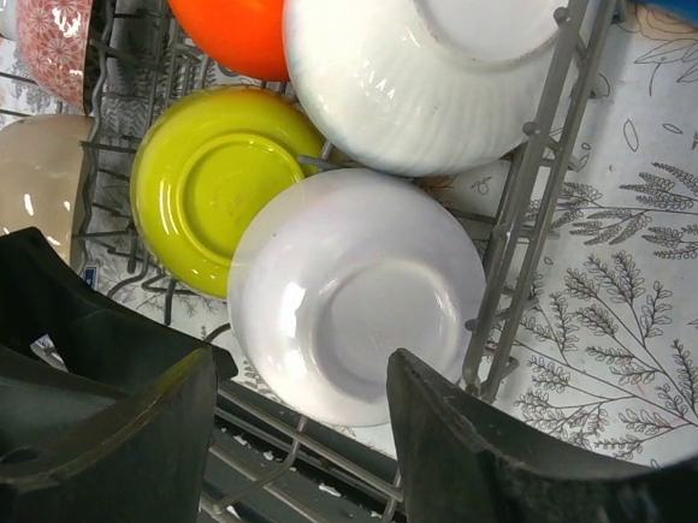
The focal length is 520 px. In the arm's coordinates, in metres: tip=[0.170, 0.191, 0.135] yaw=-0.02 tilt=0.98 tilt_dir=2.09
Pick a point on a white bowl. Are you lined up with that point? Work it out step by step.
White bowl: pixel (356, 283)
Where the gripper would land if lowered vertically: (383, 337)
Error right in the picture ≈ -0.006 m
Error up in the picture ≈ 0.020 m
Picture right, in the arm's axes = (cos(yaw), sin(yaw)) = (cos(-0.02), sin(-0.02)) = (1.000, -0.020)
Picture up, in the arm's axes = (-sin(yaw), cos(yaw)) = (0.020, 1.000)
Move = error right · picture right + error up · picture up = -0.006 · (1.000, -0.020) + 0.020 · (0.020, 1.000) = (-0.006, 0.020) m
Goal = tip + move = (0.170, 0.191) + (-0.006, 0.020) = (0.164, 0.211) m
Length of the move = √((-0.006)² + 0.020²) = 0.021 m
Lined up (within 0.02 m)? 0.021 ≥ 0.02, so no
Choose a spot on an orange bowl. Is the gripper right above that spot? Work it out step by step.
Orange bowl: pixel (232, 27)
Where the gripper would land if lowered vertically: (383, 337)
Error right in the picture ≈ -0.073 m
Error up in the picture ≈ 0.127 m
Picture right, in the arm's axes = (cos(yaw), sin(yaw)) = (cos(-0.02), sin(-0.02)) = (1.000, -0.020)
Picture up, in the arm's axes = (-sin(yaw), cos(yaw)) = (0.020, 1.000)
Move = error right · picture right + error up · picture up = -0.073 · (1.000, -0.020) + 0.127 · (0.020, 1.000) = (-0.070, 0.128) m
Goal = tip + move = (0.170, 0.191) + (-0.070, 0.128) = (0.100, 0.319) m
Length of the move = √((-0.070)² + 0.128²) = 0.146 m
Lined up (within 0.02 m)? 0.146 ≥ 0.02, so no
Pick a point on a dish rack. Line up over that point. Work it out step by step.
Dish rack: pixel (165, 63)
Where the gripper would land if lowered vertically: (383, 337)
Error right in the picture ≈ -0.219 m
Error up in the picture ≈ 0.166 m
Picture right, in the arm's axes = (cos(yaw), sin(yaw)) = (cos(-0.02), sin(-0.02)) = (1.000, -0.020)
Picture up, in the arm's axes = (-sin(yaw), cos(yaw)) = (0.020, 1.000)
Move = error right · picture right + error up · picture up = -0.219 · (1.000, -0.020) + 0.166 · (0.020, 1.000) = (-0.216, 0.170) m
Goal = tip + move = (0.170, 0.191) + (-0.216, 0.170) = (-0.046, 0.361) m
Length of the move = √((-0.216)² + 0.170²) = 0.275 m
Lined up before the move (within 0.02 m)? 0.275 ≥ 0.02, so no
